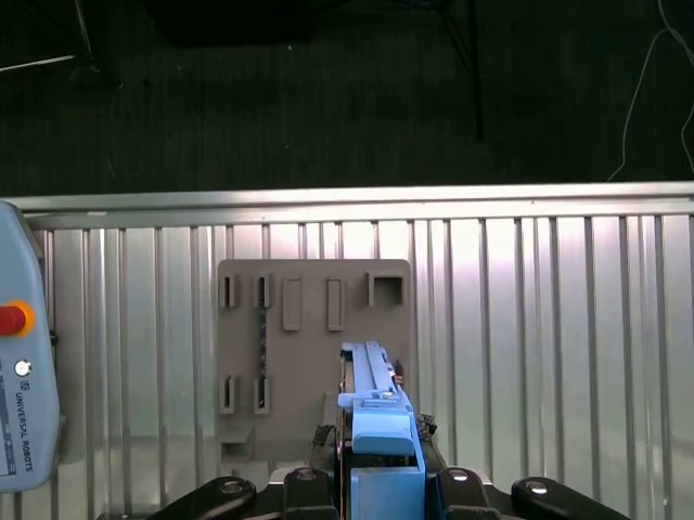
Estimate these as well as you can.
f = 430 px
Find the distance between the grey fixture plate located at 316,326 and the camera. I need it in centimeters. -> 45.9
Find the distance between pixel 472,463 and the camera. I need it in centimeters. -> 46.8
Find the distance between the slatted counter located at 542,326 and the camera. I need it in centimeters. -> 47.2
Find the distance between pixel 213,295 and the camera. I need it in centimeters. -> 46.7
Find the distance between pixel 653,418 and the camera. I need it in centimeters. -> 47.0
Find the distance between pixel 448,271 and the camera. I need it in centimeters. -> 47.3
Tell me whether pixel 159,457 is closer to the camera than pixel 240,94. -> Yes
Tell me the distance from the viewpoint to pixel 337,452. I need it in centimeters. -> 12.8
